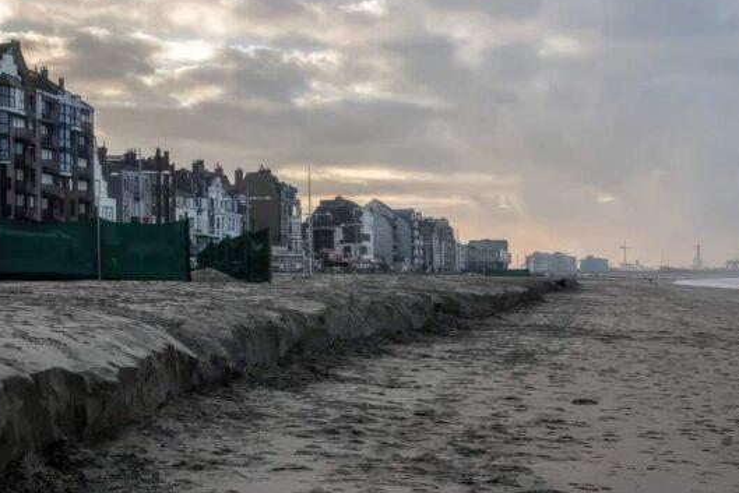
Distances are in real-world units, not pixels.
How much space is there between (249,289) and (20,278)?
21.0 feet

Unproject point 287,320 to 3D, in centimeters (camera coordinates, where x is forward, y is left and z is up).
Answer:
(1094, 102, -93)

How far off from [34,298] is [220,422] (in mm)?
3877

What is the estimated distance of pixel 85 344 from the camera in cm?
640

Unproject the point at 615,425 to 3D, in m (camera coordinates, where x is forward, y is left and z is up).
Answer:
(7.68, -2.20, -1.60)

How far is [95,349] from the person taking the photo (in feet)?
20.9

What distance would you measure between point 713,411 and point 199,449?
17.3 ft

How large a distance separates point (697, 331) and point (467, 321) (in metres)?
5.56

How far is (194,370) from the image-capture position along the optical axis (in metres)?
7.99

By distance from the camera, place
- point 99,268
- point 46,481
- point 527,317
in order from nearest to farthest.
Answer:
point 46,481
point 99,268
point 527,317

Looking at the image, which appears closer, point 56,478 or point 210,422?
point 56,478

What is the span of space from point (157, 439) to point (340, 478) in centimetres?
151

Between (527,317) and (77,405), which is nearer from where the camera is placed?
(77,405)

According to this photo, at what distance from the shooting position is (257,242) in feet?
85.4

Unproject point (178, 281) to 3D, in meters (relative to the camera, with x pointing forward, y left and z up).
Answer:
(19.11, 4.12, -0.78)

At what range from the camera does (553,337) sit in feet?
58.3

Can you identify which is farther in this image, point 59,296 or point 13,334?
point 59,296

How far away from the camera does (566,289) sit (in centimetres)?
6398

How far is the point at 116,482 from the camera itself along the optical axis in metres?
5.29

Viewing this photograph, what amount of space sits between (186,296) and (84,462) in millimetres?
6953

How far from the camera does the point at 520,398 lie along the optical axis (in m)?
9.17

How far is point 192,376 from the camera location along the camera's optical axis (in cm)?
793

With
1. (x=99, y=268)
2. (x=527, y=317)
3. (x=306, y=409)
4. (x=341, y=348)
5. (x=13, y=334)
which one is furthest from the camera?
(x=527, y=317)
